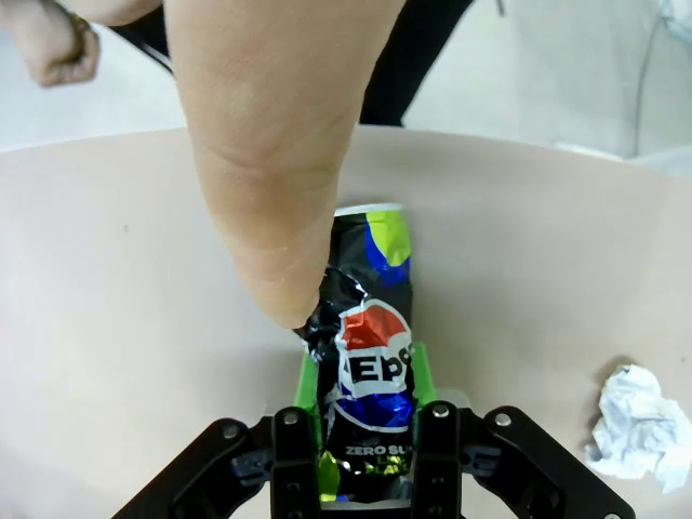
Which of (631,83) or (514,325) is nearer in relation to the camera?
(514,325)

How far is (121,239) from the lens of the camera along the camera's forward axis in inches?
6.50

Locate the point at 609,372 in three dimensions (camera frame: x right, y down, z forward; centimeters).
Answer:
(12.7, 4.9, 15.6)

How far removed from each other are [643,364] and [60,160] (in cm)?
31.6

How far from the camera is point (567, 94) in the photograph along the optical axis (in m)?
0.978

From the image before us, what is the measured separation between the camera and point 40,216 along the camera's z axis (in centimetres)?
16.8

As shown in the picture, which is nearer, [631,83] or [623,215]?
[623,215]

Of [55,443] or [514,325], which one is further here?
[55,443]

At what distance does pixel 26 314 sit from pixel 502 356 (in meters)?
0.251

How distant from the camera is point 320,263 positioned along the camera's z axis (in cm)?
12.6

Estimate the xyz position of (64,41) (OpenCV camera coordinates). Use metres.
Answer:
(-0.239, -0.194, 0.235)

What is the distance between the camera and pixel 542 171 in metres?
0.150

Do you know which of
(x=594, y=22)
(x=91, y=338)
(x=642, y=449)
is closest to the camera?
(x=642, y=449)

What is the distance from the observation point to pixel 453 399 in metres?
0.113

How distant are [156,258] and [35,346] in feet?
0.351

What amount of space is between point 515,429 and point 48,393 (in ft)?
0.781

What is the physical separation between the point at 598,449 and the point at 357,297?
0.149 m

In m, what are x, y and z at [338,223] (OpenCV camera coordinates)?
(-0.002, -0.016, 0.136)

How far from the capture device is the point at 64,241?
0.168 m

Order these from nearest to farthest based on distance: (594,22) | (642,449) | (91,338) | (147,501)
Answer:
1. (147,501)
2. (642,449)
3. (91,338)
4. (594,22)

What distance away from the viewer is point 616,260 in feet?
0.495

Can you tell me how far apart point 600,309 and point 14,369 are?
0.327 m

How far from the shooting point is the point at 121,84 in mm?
950
